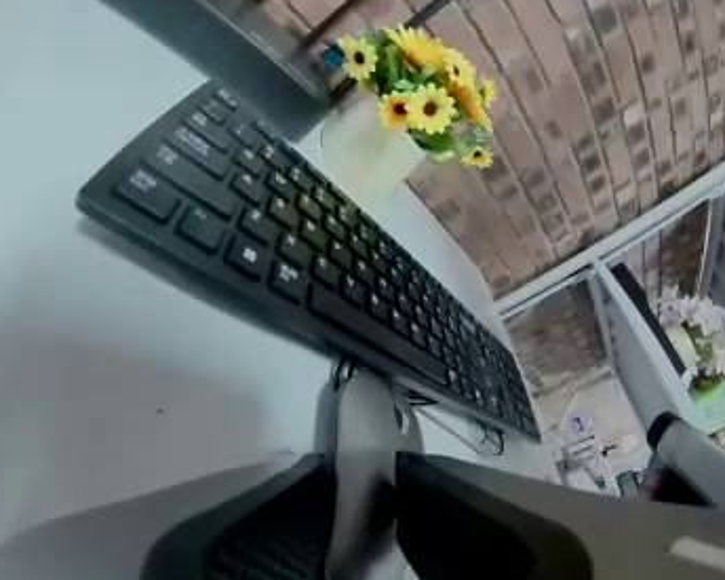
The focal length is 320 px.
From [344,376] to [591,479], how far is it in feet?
3.848

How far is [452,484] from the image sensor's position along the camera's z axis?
74 mm

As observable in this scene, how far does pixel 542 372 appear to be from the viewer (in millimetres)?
1217

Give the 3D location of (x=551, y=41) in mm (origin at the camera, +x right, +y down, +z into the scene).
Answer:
(297, -393, 385)

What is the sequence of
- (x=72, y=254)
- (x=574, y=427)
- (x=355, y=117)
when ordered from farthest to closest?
1. (x=574, y=427)
2. (x=355, y=117)
3. (x=72, y=254)

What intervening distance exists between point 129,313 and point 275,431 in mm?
66

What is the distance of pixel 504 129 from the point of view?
0.498 meters

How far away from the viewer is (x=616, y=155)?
529 millimetres

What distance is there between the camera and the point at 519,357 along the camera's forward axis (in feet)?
3.595

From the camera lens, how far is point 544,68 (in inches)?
16.48

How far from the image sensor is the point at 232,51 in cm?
19.4

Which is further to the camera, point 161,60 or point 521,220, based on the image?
point 521,220

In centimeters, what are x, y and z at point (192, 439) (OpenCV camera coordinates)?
(-5.2, 4.6, 8.5)

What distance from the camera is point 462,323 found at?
10.77 inches

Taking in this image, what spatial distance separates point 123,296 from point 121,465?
0.053 m

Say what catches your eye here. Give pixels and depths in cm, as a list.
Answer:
- mouse (371, 519): 9.7 cm
- keyboard (294, 256): 13.2 cm

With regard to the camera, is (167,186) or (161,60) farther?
(161,60)

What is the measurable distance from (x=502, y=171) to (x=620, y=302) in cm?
38.2
